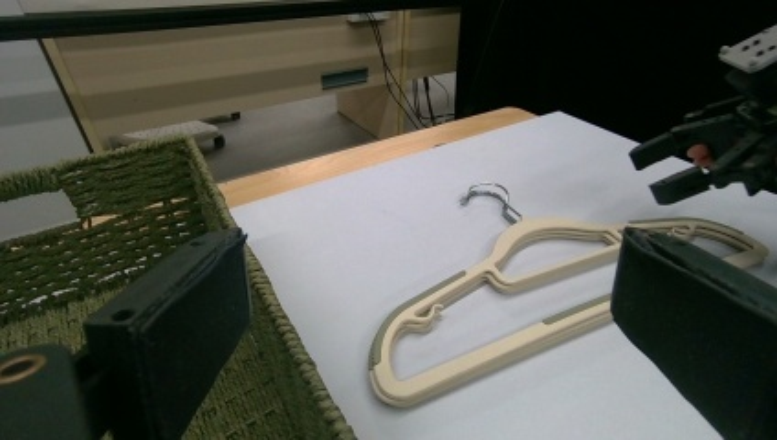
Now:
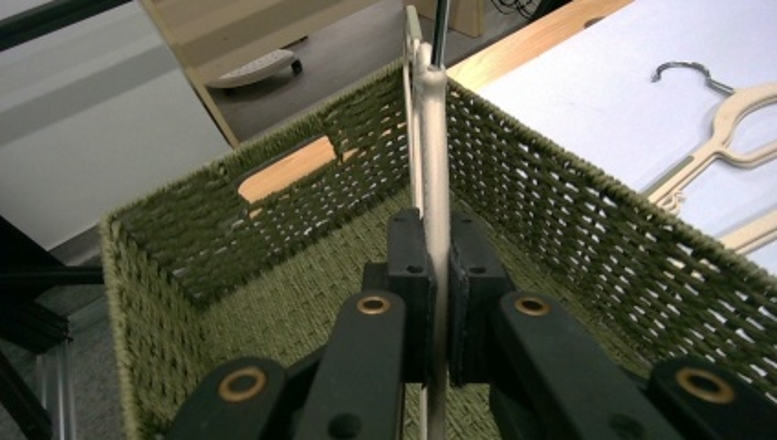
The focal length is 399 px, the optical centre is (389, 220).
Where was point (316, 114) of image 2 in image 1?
[48, 169]
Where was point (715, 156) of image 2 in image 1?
[485, 278]
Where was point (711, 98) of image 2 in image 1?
[502, 225]
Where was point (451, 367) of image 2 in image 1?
on the gripper
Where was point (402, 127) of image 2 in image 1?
[178, 202]
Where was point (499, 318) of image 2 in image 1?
on the gripper
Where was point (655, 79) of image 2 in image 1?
[464, 202]
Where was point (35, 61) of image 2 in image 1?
out of view
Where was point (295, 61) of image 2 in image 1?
[219, 136]
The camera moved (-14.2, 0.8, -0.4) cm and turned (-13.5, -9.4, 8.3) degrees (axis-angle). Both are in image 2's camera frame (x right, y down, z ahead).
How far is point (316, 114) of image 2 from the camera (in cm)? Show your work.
Match in image 1: (48, 169)
Lens distortion: small
Without the rotation = (48, 169) rotated by (13.5, 9.4, -8.3) degrees = (127, 124)
Parallax in x = 127 - 316 = -189 px
Pixels from centre = 127 - 389 = -262 px
Depth = (focal length · move right - pixels from centre · move ahead) / parallax = (399 · (-14.2) - (-262) · (-0.4)) / (-189) = (-5665.8 - 104.8) / (-189) = -5770.6 / (-189) = 30.5 cm
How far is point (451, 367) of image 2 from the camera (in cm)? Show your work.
Match in image 1: it moves with the camera, so can't triangulate
Estimated depth ≈ 8.6 cm
